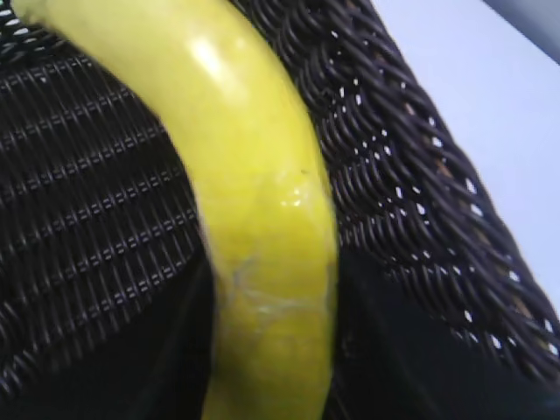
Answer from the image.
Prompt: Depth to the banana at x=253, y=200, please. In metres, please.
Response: Approx. 0.094 m

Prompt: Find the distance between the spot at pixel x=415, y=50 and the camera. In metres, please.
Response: Approx. 0.242 m

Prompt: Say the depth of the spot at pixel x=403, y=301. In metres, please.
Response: Approx. 0.090 m

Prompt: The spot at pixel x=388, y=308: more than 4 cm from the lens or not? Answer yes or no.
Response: Yes

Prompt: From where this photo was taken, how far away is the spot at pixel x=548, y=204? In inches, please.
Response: Approx. 9.0 in

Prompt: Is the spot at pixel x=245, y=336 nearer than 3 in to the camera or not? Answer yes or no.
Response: No

